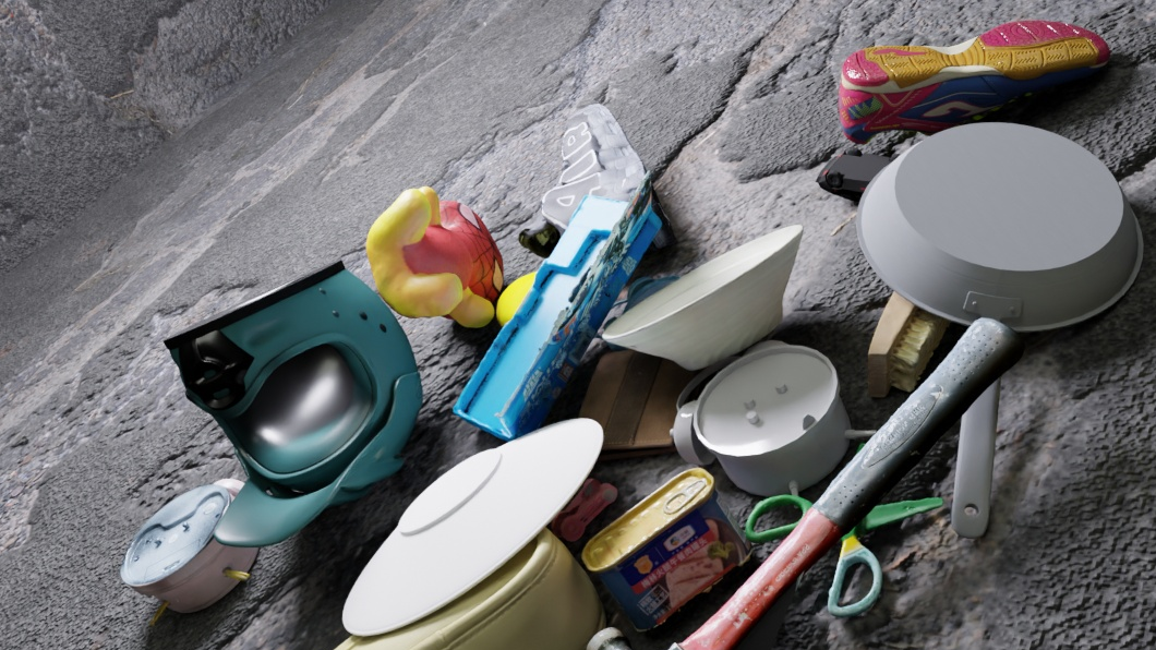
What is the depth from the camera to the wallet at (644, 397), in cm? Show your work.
Edges: (640, 352), (606, 458)
Actual size parallel to the image plane ≈ 9.1 cm
Apparent size = √((640 - 606)² + (458 - 352)²) = 111 px
Focal length ≈ 1000 px
Distance = focal length · actual size / apparent size = 1000 · 9.1 / 111 = 82.0 cm
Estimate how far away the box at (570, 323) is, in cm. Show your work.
Edges: (648, 173), (486, 432)
Actual size parallel to the image plane ≈ 26.6 cm
Apparent size = √((648 - 486)² + (432 - 173)²) = 305 px
Distance = focal length · actual size / apparent size = 1000 · 26.6 / 305 = 87.2 cm
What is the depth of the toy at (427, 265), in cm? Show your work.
Edges: (429, 187), (429, 318)
Actual size parallel to the image plane ≈ 13.4 cm
Apparent size = 318 - 187 = 131 px
Distance = focal length · actual size / apparent size = 1000 · 13.4 / 131 = 102.3 cm
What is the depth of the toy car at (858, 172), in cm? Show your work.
Edges: (816, 182), (891, 158)
Actual size parallel to the image plane ≈ 7.1 cm
Apparent size = √((891 - 816)² + (182 - 158)²) = 79 px
Distance = focal length · actual size / apparent size = 1000 · 7.1 / 79 = 89.9 cm
